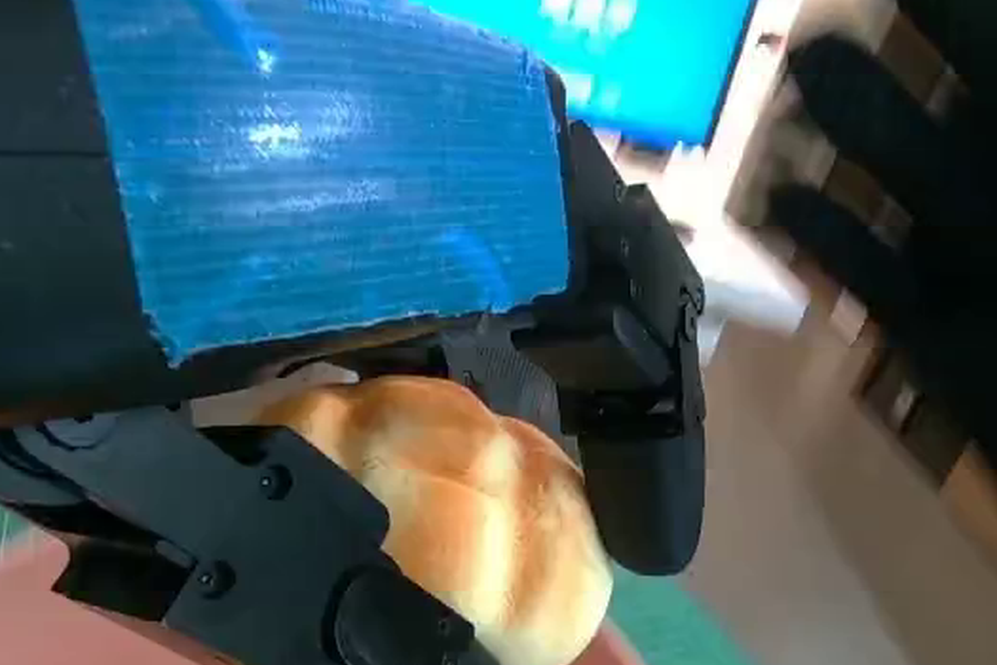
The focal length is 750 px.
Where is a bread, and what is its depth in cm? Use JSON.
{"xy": [492, 531], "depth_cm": 12.3}
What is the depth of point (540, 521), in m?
0.13
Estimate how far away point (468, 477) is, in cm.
12.5
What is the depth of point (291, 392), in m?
0.13
